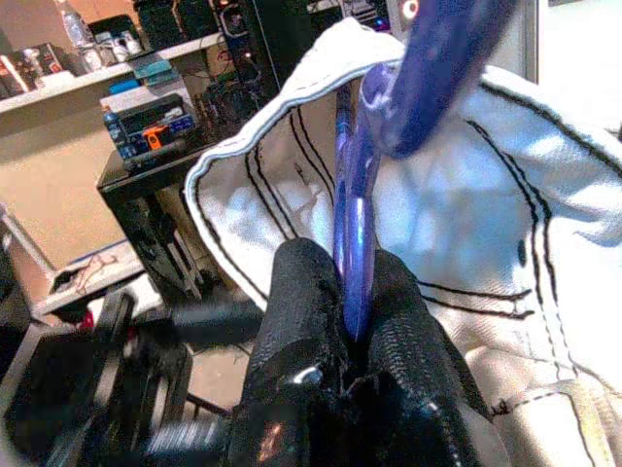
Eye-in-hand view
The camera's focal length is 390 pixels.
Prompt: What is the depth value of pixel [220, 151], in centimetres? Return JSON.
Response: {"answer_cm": 10.3}

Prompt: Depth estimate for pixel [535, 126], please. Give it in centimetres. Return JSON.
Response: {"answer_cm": 8.6}

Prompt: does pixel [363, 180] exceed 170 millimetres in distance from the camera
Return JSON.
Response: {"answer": false}

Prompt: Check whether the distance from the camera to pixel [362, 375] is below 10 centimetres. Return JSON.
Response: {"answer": true}

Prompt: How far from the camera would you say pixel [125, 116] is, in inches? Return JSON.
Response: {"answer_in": 43.4}

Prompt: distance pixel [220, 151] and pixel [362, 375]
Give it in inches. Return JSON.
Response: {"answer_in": 2.7}

